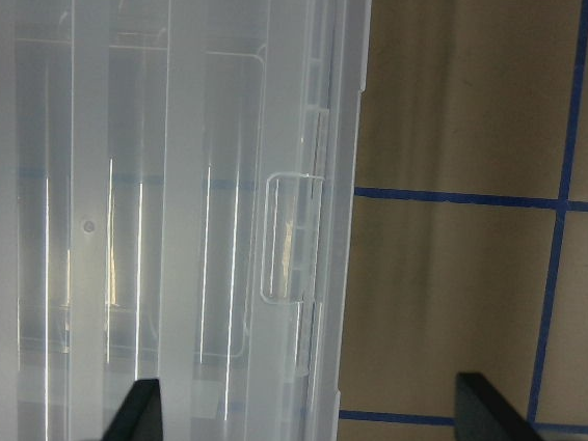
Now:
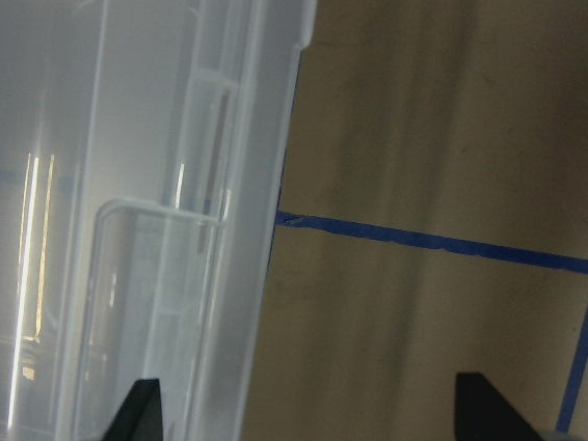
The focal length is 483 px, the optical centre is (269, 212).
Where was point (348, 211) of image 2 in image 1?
[379, 181]
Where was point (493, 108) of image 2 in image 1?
[472, 101]
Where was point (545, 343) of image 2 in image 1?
[526, 261]
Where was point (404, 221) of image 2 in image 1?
[419, 184]
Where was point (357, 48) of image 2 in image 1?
[376, 71]
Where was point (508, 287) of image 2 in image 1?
[496, 224]
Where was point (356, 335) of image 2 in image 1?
[393, 266]
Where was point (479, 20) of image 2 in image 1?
[456, 43]
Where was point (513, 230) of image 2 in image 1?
[495, 184]
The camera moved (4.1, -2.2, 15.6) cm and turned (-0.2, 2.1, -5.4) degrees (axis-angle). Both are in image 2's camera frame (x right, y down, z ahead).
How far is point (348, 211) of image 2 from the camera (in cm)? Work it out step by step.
Match in image 1: (379, 181)
Lens distortion: small
Without the rotation = (379, 181) rotated by (0.2, -2.1, 5.4) degrees = (363, 189)
Shift in y = 189 - 211 = -22 px
Pixels from centre = 189 - 212 = -23 px
Depth = (focal length * move down - pixels from centre * move ahead) / shift = (483 * (-2.2) - (-23) * 15.6) / (-22) = (-1062.6 - (-358.8)) / (-22) = -703.8 / (-22) = 32.0 cm
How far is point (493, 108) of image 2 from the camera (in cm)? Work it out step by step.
Match in image 1: (472, 101)
Lens distortion: small
Without the rotation = (472, 101) rotated by (0.2, -2.1, 5.4) degrees = (461, 119)
Shift in x = 461 - 493 = -32 px
Pixels from centre = 461 - 269 = 192 px
Depth = (focal length * move right - pixels from centre * move ahead) / shift = (483 * 4.1 - 192 * 15.6) / (-32) = (1980.3 - 2995.2) / (-32) = -1014.9 / (-32) = 31.7 cm
